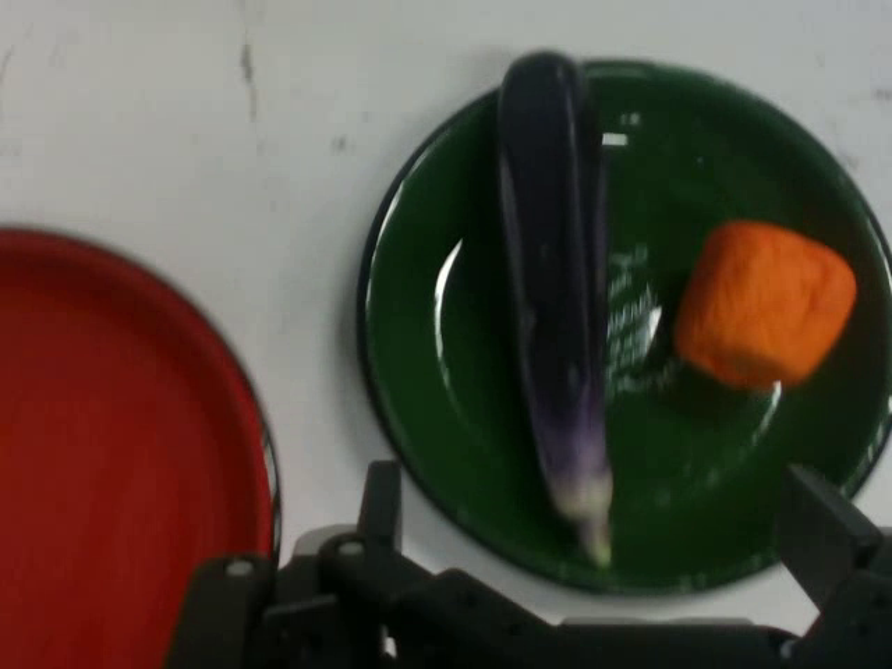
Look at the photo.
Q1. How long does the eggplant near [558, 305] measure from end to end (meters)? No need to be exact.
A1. 0.18 meters.

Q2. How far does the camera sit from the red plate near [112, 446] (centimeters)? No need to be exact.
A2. 35 centimeters.

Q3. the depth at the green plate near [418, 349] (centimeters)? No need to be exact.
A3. 36 centimeters.

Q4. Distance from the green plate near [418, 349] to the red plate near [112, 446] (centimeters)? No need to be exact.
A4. 13 centimeters.

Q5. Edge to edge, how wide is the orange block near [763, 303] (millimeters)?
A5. 59 millimeters.

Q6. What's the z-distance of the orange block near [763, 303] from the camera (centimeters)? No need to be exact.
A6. 31 centimeters.

